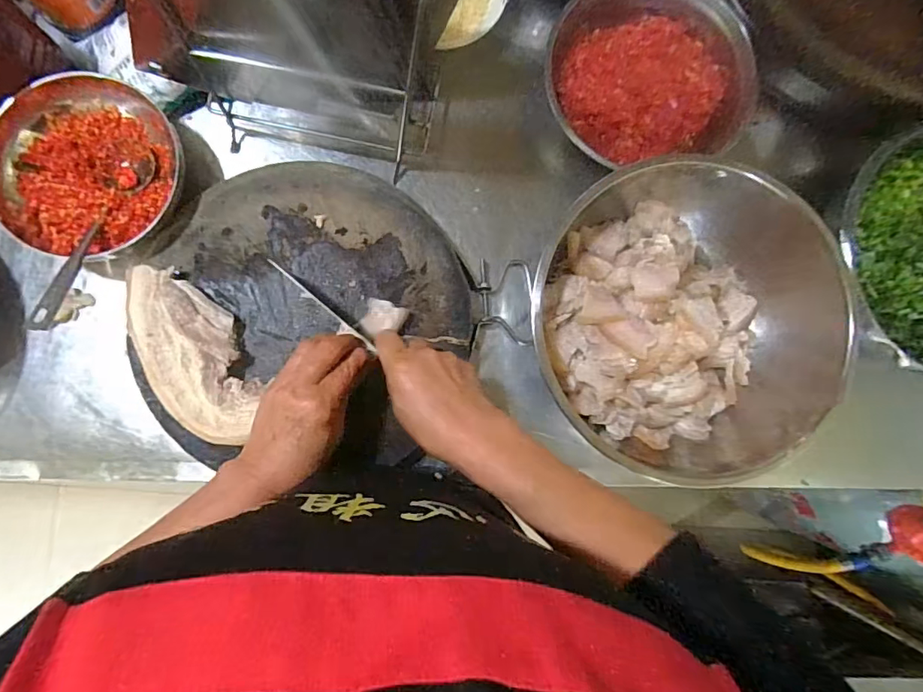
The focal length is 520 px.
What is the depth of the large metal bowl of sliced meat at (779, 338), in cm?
50.4
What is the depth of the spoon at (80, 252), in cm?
47.7
